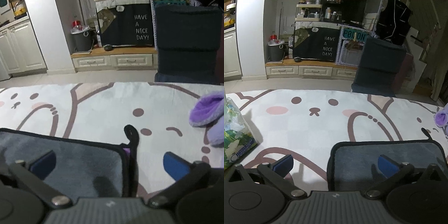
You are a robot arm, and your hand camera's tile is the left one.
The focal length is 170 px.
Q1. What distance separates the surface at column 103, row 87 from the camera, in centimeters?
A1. Depth: 36.0 centimeters.

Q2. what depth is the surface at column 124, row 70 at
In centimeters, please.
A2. I'd say 195.4 centimeters.

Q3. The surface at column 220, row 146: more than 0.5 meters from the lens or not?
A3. No

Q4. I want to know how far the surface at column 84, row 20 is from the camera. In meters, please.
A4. Its depth is about 2.023 meters.

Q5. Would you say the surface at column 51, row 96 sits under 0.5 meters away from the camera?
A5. Yes

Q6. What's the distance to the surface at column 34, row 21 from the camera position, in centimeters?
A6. That's 170.8 centimeters.

